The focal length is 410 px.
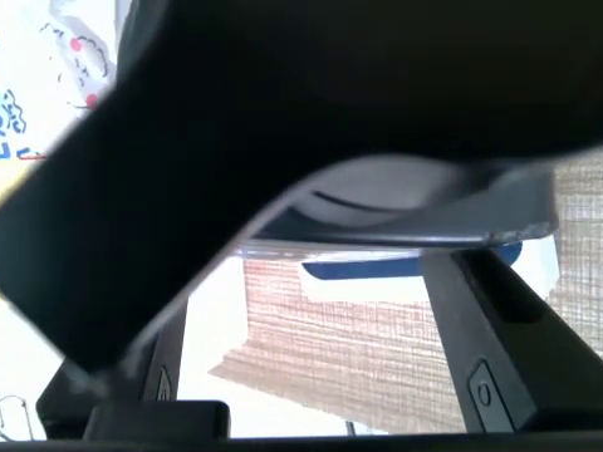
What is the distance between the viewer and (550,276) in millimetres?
166

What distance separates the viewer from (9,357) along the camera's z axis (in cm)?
27.0

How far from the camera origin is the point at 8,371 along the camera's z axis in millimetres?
266

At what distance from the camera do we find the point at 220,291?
0.863 feet

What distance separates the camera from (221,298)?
263 mm

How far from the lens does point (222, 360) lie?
0.27 meters

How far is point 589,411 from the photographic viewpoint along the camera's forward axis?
0.224 feet

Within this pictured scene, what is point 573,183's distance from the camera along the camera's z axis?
0.16 metres

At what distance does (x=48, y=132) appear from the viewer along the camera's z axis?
296mm
